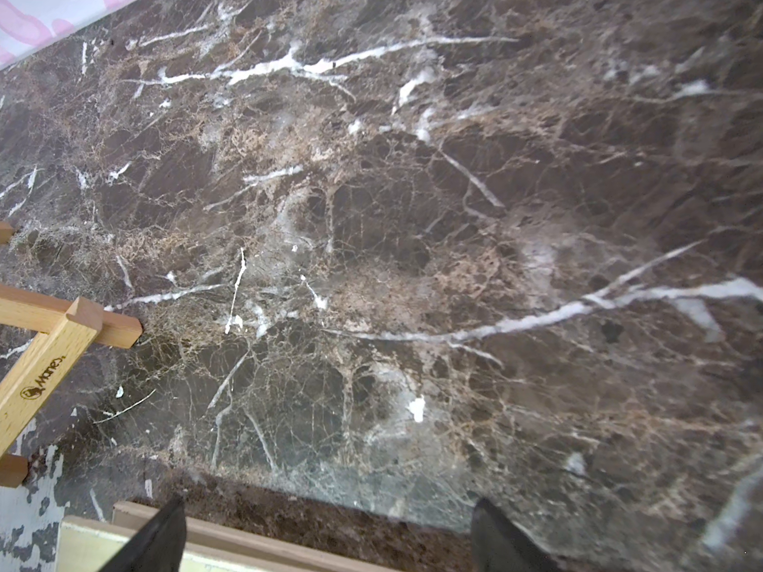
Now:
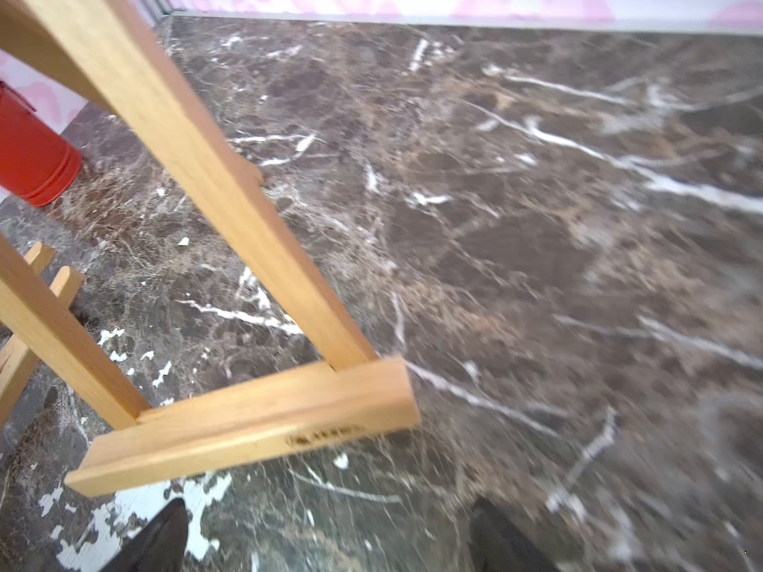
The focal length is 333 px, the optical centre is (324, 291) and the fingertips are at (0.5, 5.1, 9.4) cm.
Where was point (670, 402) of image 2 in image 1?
[266, 222]
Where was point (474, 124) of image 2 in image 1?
[131, 95]
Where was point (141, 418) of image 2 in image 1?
out of view
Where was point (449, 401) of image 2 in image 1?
[165, 306]
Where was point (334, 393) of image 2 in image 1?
[45, 346]
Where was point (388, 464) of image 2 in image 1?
[144, 373]
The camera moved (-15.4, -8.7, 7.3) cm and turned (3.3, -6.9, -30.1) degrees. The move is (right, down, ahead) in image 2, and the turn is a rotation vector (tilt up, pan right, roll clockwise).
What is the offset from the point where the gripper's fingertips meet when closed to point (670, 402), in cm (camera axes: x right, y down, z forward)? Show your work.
In image 1: (266, 222)
Lens distortion: small
With the camera's turn undone = (266, 222) rotated by (-3.3, 6.9, 30.1) degrees = (342, 232)
Shift in x = 342 - 670 = -328 px
Pixels from centre = 342 - 324 = 18 px
Depth = (focal length × move right - pixels from centre × move ahead) / shift = (333 × (-15.4) - 18 × 7.3) / (-328) = (-5128.2 - 131.4) / (-328) = -5259.6 / (-328) = 16.0 cm
Right of the camera ≈ 16.7 cm
Down from the camera ≈ 5.0 cm
From the fingertips = (right, down, depth) - fingertips = (16.7, 5.0, 16.0) - (0.5, 5.1, 9.4) = (16.2, -0.1, 6.6) cm
Is that point where the fingertips would close? no
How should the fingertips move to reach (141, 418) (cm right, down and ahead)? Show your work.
In image 1: out of view, so can't triangulate
Estimated depth ≈ 19.1 cm
Right of the camera ≈ -10.5 cm
Down from the camera ≈ 6.9 cm
From the fingertips = (right, down, depth) - fingertips = (-10.5, 6.9, 19.1) - (0.5, 5.1, 9.4) = (-11.0, 1.8, 9.7) cm
Is that point where the fingertips would close? no
